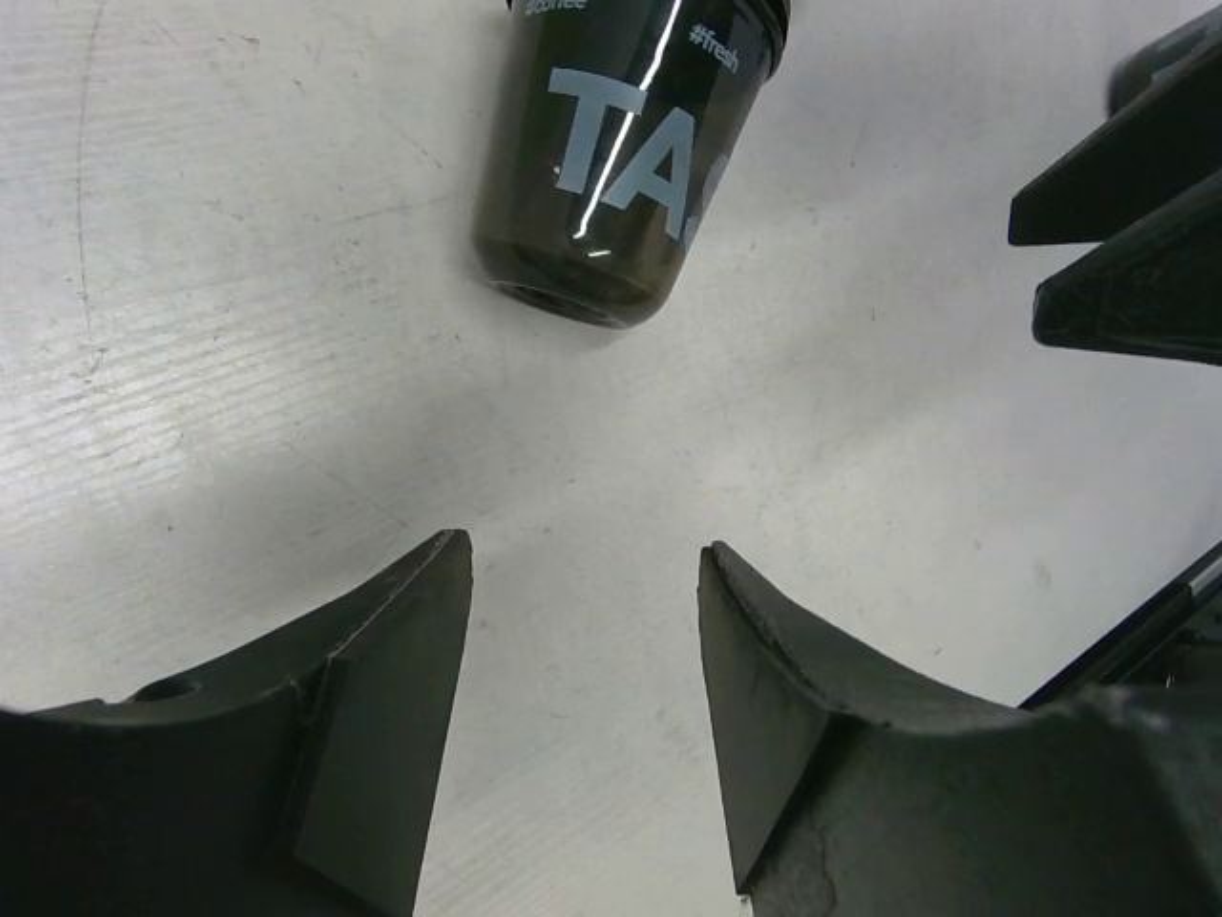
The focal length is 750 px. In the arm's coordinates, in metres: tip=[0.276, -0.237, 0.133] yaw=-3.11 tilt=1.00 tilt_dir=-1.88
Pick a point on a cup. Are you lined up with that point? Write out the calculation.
Cup: pixel (625, 94)
Where the gripper would land, going straight down: (434, 524)
Gap right in the picture ≈ 0.029 m
Gap up in the picture ≈ 0.119 m
Picture right, in the arm's axes = (cos(yaw), sin(yaw)) = (cos(-3.11), sin(-3.11)) = (-1.000, -0.032)
Picture up, in the arm's axes = (-sin(yaw), cos(yaw)) = (0.032, -1.000)
Move = gap right × picture right + gap up × picture up = 0.029 × (-1.000, -0.032) + 0.119 × (0.032, -1.000) = (-0.025, -0.120) m
New position = tip + move = (0.276, -0.237) + (-0.025, -0.120) = (0.251, -0.357) m
Distance to move = √((-0.025)² + (-0.120)²) = 0.123 m
Lined up (within 0.02 m)? 0.123 ≥ 0.02, so no
